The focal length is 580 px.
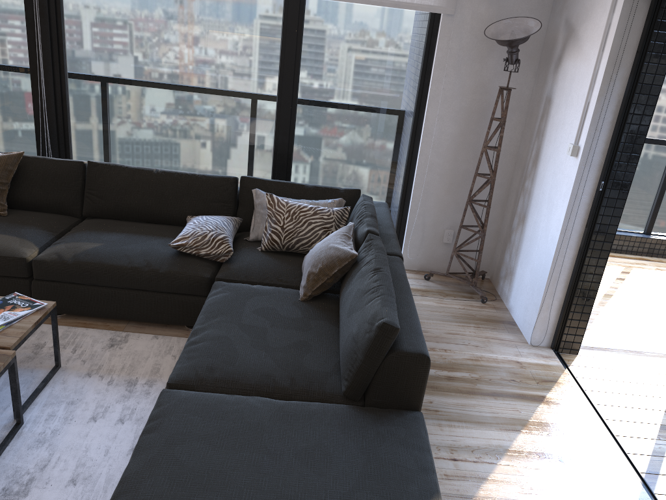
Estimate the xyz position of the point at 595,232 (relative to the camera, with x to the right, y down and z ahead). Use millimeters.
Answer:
(1462, -145, 3213)

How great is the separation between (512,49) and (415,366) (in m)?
2.30

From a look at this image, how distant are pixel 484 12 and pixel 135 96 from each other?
240cm

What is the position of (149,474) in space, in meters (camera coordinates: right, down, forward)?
(-0.55, 0.64, 1.72)

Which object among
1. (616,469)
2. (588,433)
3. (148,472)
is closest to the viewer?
(148,472)

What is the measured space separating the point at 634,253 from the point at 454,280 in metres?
2.23

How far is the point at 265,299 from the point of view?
2831 millimetres

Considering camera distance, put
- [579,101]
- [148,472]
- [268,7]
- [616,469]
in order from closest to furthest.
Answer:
[148,472] → [616,469] → [579,101] → [268,7]

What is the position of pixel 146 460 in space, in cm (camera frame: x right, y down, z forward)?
(-58, 62, 178)

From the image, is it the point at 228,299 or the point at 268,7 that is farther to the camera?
the point at 268,7

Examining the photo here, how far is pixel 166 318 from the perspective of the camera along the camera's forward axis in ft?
10.4

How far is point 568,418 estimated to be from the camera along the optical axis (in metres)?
2.83

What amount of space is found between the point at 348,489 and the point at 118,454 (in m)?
1.04

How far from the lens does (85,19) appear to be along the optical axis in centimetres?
380

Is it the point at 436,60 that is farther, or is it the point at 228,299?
the point at 436,60

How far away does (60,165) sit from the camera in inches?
143

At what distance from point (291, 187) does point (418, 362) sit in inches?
72.6

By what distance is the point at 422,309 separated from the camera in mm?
3773

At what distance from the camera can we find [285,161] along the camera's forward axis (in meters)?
4.12

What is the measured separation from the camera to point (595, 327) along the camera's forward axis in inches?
153

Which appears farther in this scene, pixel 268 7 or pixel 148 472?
pixel 268 7

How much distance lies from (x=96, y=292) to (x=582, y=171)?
8.80 feet

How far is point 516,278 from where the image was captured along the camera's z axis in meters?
3.83
